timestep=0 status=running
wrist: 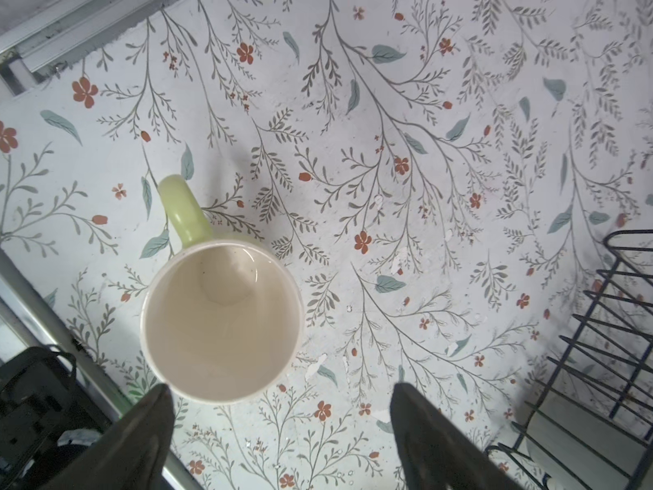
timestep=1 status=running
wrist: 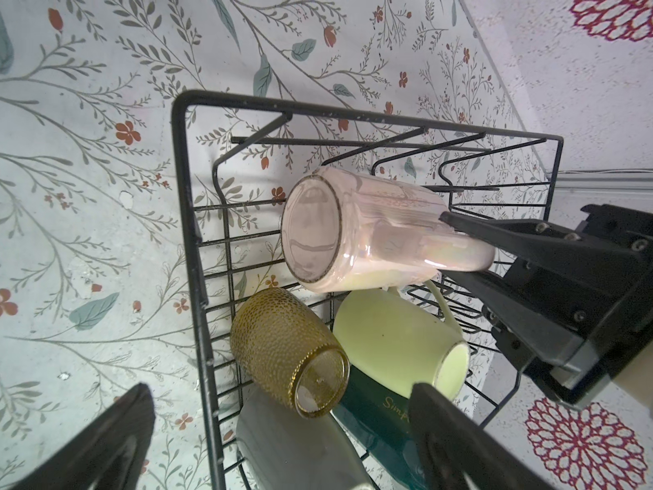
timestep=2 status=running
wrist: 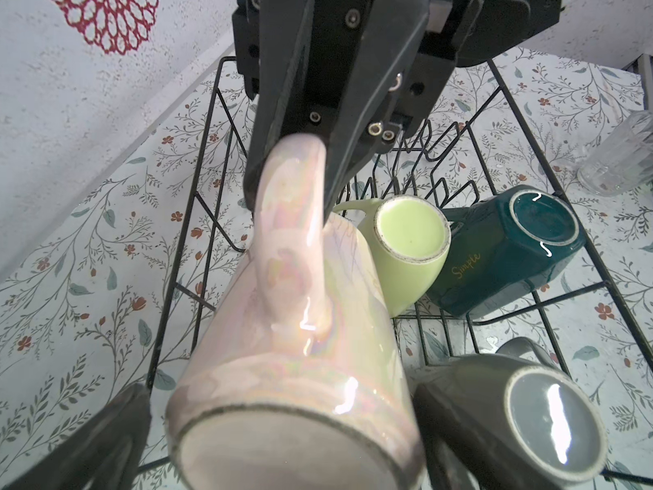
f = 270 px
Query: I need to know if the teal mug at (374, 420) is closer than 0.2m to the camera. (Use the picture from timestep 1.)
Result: No.
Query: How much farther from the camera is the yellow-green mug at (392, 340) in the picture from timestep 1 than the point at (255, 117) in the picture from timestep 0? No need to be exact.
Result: 0.04m.
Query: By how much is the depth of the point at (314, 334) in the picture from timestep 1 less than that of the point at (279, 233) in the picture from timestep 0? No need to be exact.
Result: 0.05m.
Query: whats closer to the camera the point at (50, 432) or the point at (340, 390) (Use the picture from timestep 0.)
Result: The point at (50, 432).
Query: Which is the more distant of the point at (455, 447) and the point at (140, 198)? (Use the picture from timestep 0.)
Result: The point at (140, 198).
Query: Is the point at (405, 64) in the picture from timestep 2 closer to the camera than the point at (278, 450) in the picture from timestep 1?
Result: Yes.
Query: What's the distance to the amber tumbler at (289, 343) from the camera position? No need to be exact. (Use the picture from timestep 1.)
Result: 0.19m.
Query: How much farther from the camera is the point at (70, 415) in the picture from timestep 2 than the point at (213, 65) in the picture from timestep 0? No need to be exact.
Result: 0.04m.
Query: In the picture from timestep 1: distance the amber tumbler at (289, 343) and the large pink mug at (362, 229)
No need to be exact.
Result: 0.09m.
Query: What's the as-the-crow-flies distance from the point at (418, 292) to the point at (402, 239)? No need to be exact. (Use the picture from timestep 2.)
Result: 0.05m.
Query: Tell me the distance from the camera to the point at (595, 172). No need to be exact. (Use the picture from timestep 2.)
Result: 0.43m.
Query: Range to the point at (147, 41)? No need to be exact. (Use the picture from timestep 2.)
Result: 0.40m.
